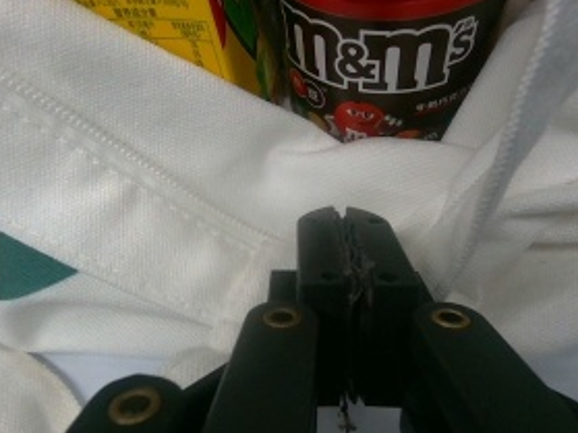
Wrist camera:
depth at pixel (135, 394) ... 0.060 m.
viewer distance to pixel (510, 46) ... 0.109 m.
sensor-to-pixel (90, 83) distance ... 0.105 m.
Distance (pixel (110, 164), pixel (83, 164)) ... 0.006 m.
depth to pixel (110, 164) ... 0.107 m.
point-to-point distance pixel (90, 83)–pixel (27, 208) ... 0.032 m.
